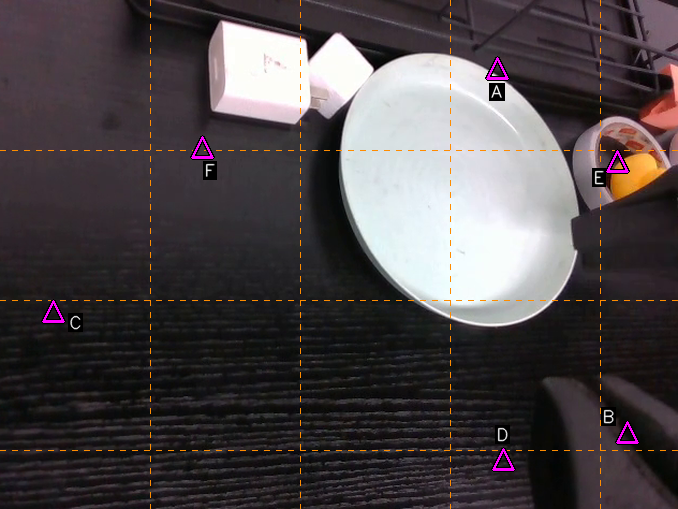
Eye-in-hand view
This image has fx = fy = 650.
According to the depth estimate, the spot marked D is 403 mm from the camera.
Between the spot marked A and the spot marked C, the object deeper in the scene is the spot marked A.
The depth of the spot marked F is 381 mm.
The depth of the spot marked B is 92 mm.
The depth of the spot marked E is 541 mm.
